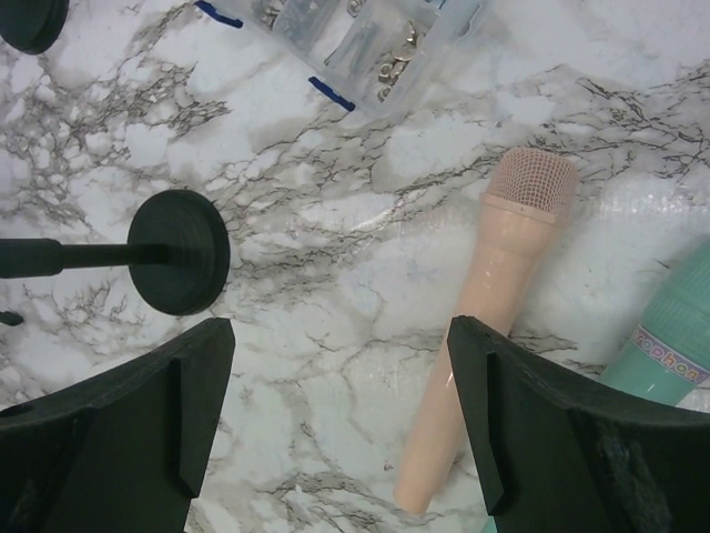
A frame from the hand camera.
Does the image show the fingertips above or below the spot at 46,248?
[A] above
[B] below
B
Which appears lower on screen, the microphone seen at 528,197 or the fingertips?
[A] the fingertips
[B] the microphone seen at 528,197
A
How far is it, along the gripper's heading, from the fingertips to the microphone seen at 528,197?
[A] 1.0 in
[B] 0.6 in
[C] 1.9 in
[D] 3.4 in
D
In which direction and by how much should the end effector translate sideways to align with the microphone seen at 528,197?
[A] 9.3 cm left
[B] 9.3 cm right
B
